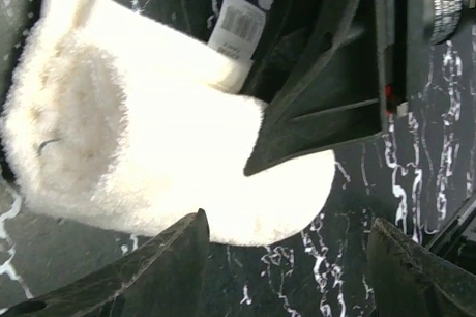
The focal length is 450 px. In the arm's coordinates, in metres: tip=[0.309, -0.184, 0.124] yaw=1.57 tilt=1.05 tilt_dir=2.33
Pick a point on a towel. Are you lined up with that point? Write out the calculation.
Towel: at (129, 126)
Where the gripper would land if lowered vertically: (156, 184)
Gap right in the image: about -0.011 m
Gap up in the image: about 0.026 m
Image right, in the arm's axes = (cos(yaw), sin(yaw)) = (cos(1.57), sin(1.57)) = (0.001, 1.000)
Image up, in the arm's axes = (-sin(yaw), cos(yaw)) = (-1.000, 0.001)
Move = gap right * image right + gap up * image up = -0.011 * (0.001, 1.000) + 0.026 * (-1.000, 0.001) = (-0.026, -0.011) m
Target = tip + move = (0.309, -0.184) + (-0.026, -0.011) = (0.283, -0.195) m
Distance to move = sqrt((-0.026)^2 + (-0.011)^2) = 0.028 m
Lined up (within 0.02 m)? 0.028 >= 0.02, so no
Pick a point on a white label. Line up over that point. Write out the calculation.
White label: at (233, 40)
Where the gripper would land if lowered vertically: (156, 184)
Gap right in the image: about 0.082 m
Gap up in the image: about 0.062 m
Image right, in the arm's axes = (cos(yaw), sin(yaw)) = (cos(1.57), sin(1.57)) = (0.001, 1.000)
Image up, in the arm's axes = (-sin(yaw), cos(yaw)) = (-1.000, 0.001)
Move = gap right * image right + gap up * image up = 0.082 * (0.001, 1.000) + 0.062 * (-1.000, 0.001) = (-0.062, 0.082) m
Target = tip + move = (0.309, -0.184) + (-0.062, 0.082) = (0.247, -0.102) m
Distance to move = sqrt((-0.062)^2 + 0.082^2) = 0.103 m
Already lined up (within 0.02 m)? 0.103 >= 0.02, so no
